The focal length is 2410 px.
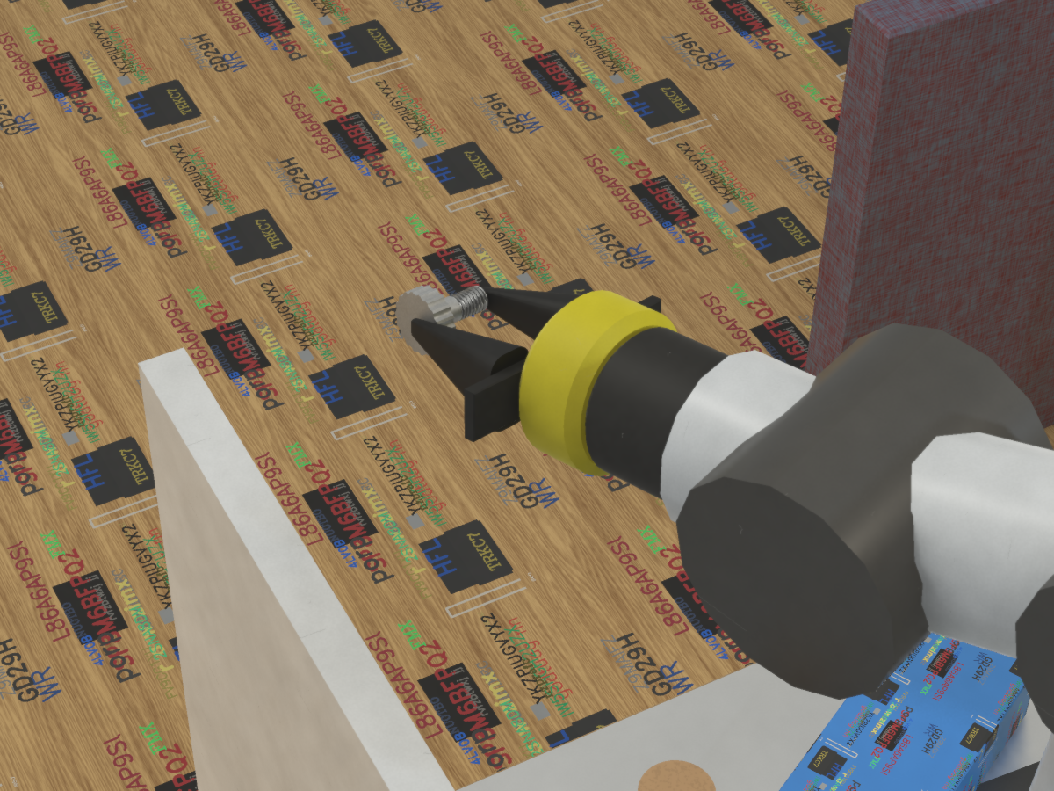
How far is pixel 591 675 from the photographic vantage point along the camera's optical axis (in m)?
2.489

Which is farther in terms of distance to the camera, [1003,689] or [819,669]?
[1003,689]

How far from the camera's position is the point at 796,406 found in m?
0.894

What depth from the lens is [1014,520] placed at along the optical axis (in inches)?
32.69

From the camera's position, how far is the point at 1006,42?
7.405 feet

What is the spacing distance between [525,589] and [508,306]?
1.550 meters

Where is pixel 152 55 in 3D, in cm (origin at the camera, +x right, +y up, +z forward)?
(-49.8, 45.1, 320.6)

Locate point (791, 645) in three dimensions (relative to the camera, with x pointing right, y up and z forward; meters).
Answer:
(0.098, -0.092, 0.892)

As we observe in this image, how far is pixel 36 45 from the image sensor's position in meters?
3.219

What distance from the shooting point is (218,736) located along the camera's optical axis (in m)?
1.094

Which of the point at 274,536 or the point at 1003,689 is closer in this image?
the point at 274,536

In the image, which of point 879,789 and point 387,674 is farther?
point 387,674

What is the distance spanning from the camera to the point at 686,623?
253.9 cm

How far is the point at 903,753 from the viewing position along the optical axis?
1.250m

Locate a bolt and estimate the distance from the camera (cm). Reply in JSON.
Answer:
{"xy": [436, 308], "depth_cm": 101.8}

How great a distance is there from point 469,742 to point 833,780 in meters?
1.218

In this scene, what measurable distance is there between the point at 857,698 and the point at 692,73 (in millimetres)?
2010

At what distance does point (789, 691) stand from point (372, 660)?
1.654ft
